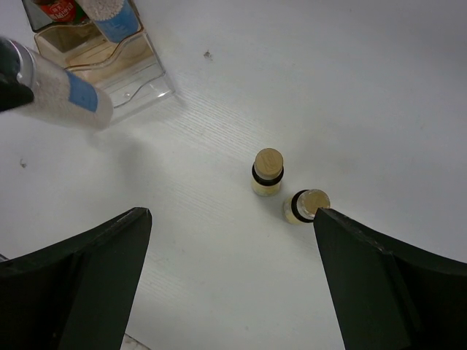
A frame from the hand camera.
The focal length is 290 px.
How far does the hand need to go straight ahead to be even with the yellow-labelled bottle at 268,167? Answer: 107 millimetres.
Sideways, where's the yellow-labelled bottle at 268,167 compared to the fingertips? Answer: 35 millimetres to the right.
